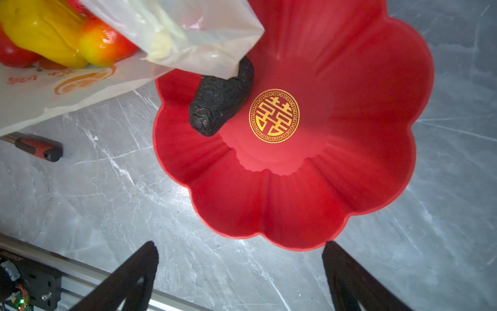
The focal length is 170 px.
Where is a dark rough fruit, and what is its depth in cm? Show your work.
Pixel: (221, 95)
Edge pixels: (190, 124), (251, 63)
Span in the image = sqrt((251 - 190)^2 + (124 - 63)^2) = 86 px
True span: about 8.3 cm
Depth = focal length * true span / span in the image = 170 * 8.3 / 86 = 16.4 cm
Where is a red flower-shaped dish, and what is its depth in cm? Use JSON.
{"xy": [280, 180], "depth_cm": 21.5}
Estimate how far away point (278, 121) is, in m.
0.210
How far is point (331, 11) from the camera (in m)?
0.164
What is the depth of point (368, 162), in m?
0.173
